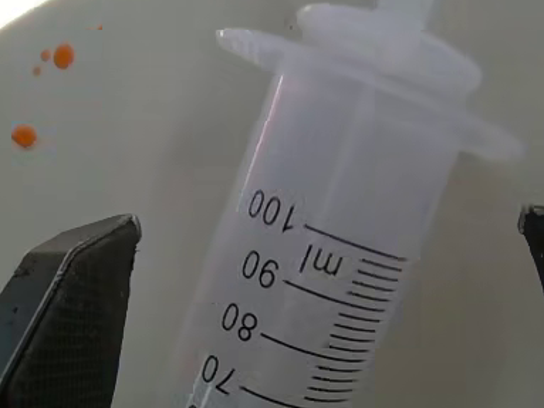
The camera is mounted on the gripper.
**Question:** Point to the syringe, then give the depth in mm.
**Answer:** column 311, row 330, 94mm

